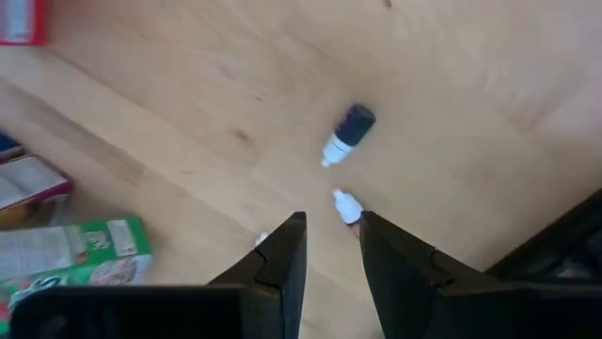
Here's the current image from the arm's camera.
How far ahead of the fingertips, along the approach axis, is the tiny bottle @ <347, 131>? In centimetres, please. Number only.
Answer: 9.2
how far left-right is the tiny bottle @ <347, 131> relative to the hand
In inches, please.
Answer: 0.7 to the right
